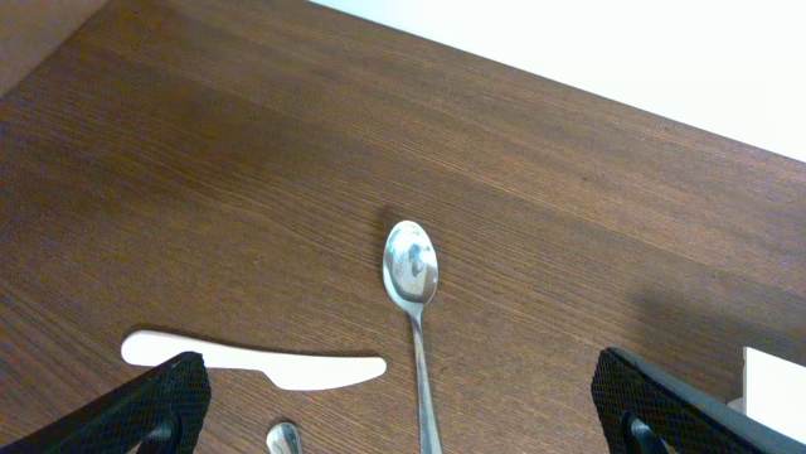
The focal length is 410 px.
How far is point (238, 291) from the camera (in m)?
0.300
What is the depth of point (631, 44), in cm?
35.9
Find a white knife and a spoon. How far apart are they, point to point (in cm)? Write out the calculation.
White knife: at (300, 372), depth ~ 27.6 cm
Spoon: at (409, 256), depth ~ 29.6 cm
Difference in the image plane ~ 10.7 cm
Depth difference = 29.6 - 27.6 = 2.0 cm
Straight-line distance = sqrt(difference in the image plane**2 + depth difference**2) = sqrt(10.7**2 + 2.0**2) = 10.9 cm
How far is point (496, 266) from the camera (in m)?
0.319
